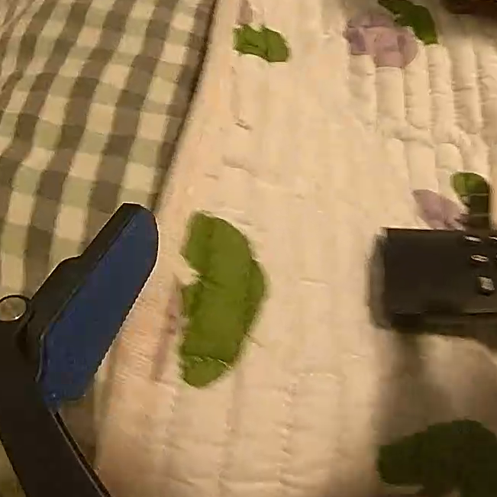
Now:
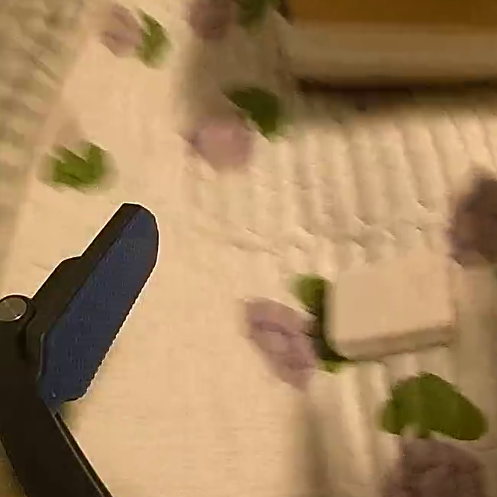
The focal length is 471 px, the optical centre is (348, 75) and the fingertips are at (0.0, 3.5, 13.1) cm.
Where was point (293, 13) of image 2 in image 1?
out of view
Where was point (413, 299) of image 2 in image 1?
out of view
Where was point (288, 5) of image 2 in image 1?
out of view
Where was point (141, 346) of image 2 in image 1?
[308, 225]
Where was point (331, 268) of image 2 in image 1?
[484, 165]
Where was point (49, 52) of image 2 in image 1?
out of view
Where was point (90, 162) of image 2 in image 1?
[264, 39]
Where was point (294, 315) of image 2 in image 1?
[450, 206]
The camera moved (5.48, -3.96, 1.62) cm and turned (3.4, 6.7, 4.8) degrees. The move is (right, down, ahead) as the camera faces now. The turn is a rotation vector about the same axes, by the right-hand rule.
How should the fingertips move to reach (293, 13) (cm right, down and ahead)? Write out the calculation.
In image 1: out of view, so can't triangulate
Estimated depth: about 23.2 cm
Right of the camera = (x - centre x) * depth / focal length = (293 - 348) * 23.2 / 471 = -2.7 cm
Down from the camera = (y - centre y) * depth / focal length = (13 - 75) * 23.2 / 471 = -3.1 cm
Offset = (right, down, depth) - fingertips = (-2.7, -3.1, 23.2) - (0.0, 3.5, 13.1) = (-2.7, -6.6, 10.1) cm
If I closed now, would that point be between the fingertips? no
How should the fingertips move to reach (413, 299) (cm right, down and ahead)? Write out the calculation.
In image 1: out of view, so can't triangulate
Estimated depth: about 18.6 cm
Right of the camera: about 2.8 cm
Down from the camera: about 9.7 cm
Offset = (right, down, depth) - fingertips = (2.8, 9.7, 18.6) - (0.0, 3.5, 13.1) = (2.8, 6.2, 5.5) cm
If I closed now, would that point be between the fingertips? no
